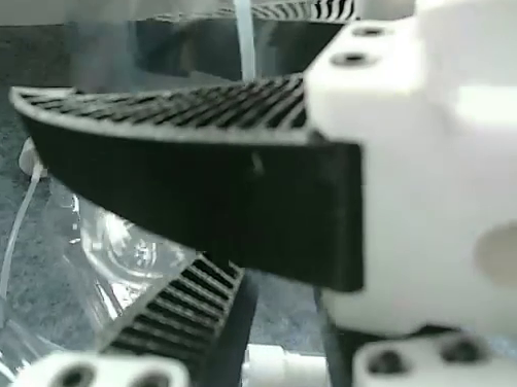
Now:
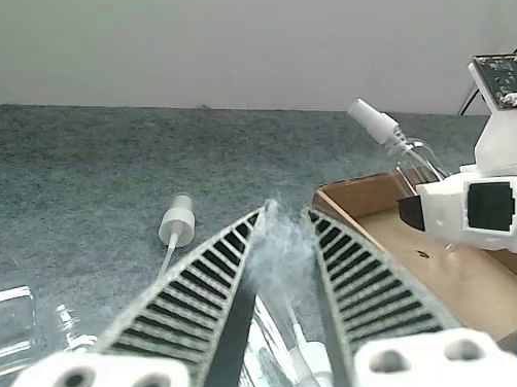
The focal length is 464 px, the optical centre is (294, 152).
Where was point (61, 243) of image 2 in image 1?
out of view
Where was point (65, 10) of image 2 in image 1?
out of view
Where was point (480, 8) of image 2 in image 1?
out of view
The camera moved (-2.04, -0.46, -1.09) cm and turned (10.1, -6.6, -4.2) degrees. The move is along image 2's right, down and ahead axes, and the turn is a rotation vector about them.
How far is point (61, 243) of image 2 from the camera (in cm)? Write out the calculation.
Match in image 1: out of view, so can't triangulate
Depth by eye ≈ 29.5 cm
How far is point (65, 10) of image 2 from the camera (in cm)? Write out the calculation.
Match in image 1: out of view, so can't triangulate
Depth by eye ≈ 40.4 cm
